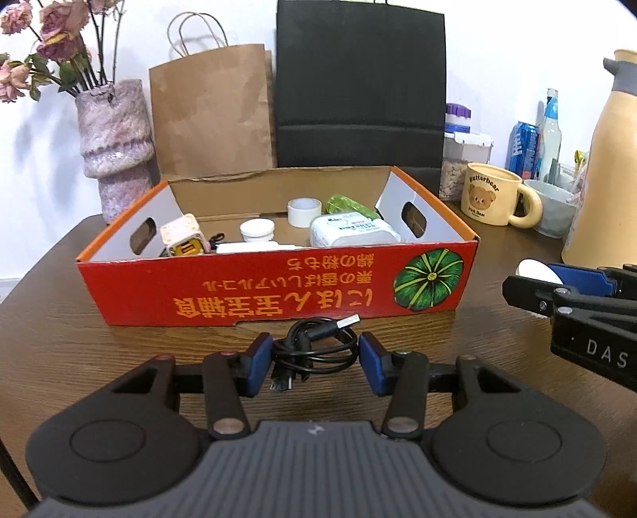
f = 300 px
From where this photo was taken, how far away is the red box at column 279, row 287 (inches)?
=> ~8.4 in
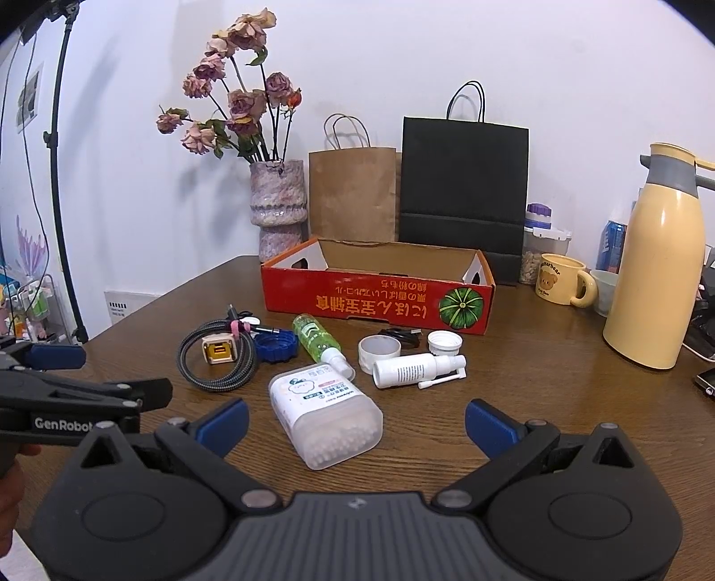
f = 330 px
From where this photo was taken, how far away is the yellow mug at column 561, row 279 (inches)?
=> ~21.0 in
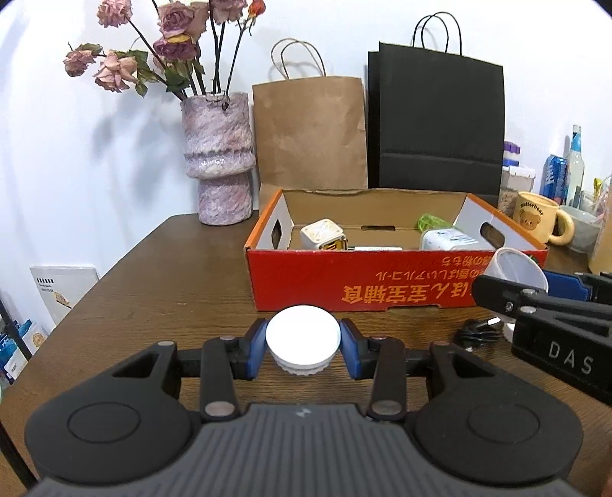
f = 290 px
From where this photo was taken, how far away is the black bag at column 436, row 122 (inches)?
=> ~16.6 in
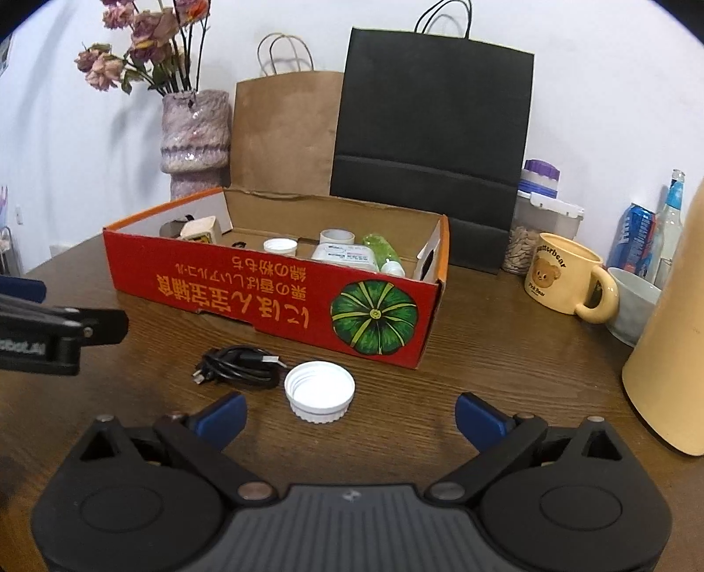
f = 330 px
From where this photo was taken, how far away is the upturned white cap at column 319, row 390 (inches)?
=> ~7.5 in
